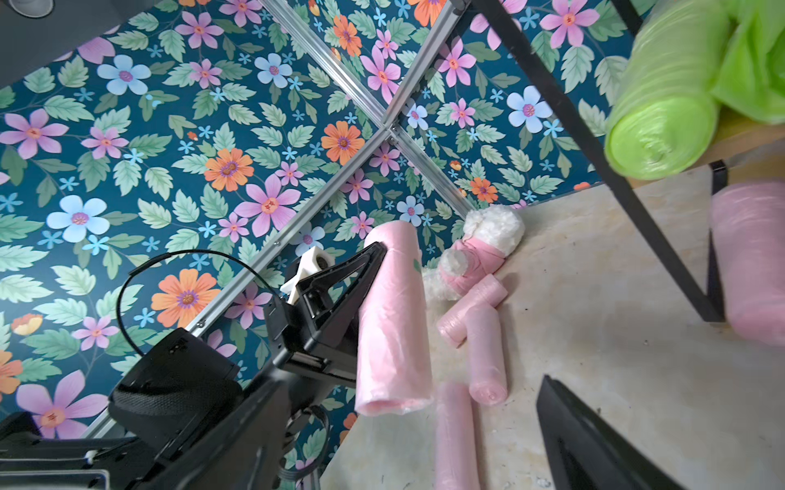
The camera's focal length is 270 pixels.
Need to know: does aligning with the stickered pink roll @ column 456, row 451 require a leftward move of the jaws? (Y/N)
N
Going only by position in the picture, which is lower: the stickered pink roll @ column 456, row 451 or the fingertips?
the stickered pink roll @ column 456, row 451
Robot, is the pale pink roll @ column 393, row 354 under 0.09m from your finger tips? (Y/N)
Y
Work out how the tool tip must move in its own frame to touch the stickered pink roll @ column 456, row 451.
right by 0.056m, down by 0.254m, forward by 0.117m
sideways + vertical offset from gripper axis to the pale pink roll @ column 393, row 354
left by 0.008m, down by 0.043m
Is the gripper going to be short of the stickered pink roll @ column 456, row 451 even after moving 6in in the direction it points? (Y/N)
N
